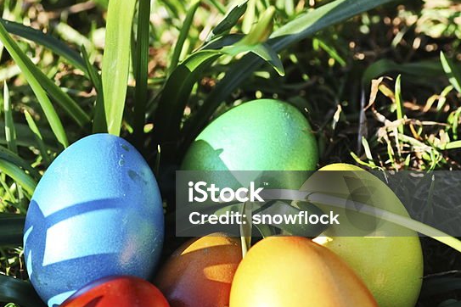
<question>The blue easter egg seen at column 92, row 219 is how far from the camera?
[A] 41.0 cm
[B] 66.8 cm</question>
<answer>A</answer>
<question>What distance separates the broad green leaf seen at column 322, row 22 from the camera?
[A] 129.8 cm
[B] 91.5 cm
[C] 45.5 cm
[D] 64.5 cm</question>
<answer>C</answer>
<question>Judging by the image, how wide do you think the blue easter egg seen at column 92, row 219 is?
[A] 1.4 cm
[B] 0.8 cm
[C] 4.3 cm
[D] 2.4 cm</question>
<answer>C</answer>
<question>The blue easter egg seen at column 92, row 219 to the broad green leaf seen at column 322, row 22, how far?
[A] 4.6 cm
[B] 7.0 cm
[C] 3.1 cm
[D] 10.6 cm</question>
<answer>D</answer>
